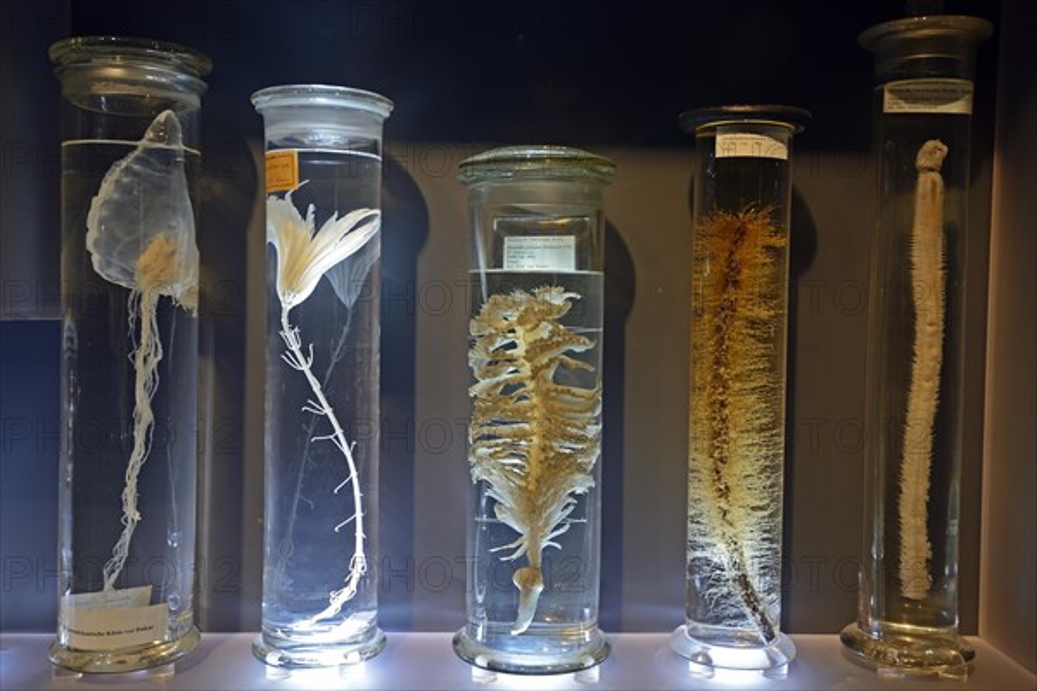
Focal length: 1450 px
Can you estimate how far the point at <761, 297> is from the glass jar lid seen at <128, 54>, in cm? Answer in JSON.
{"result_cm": 44.3}
How far into the scene is the glass cylinder jar seen at <915, 348>, counting from the camera, in cm? Answer in JSON.
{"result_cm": 97.8}
what depth is the point at <318, 215> at
In cm, please. Answer in JSON.
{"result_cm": 95.9}
how far away is the glass jar lid seen at <128, 54> from the camera in this shot
In cm, please. Answer in JSON.
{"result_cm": 93.7}
Let me know the depth of the specimen jar base seen at <533, 650>. In cm, please. Answer in JSON.
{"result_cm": 95.9}
How far does the camera sit from the label inside jar seen at <113, 619>, in cm? Answer in JSON.
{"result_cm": 95.0}
camera to the point at <234, 377> distance pls
In cm, please. Answer in JSON.
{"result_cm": 104.6}
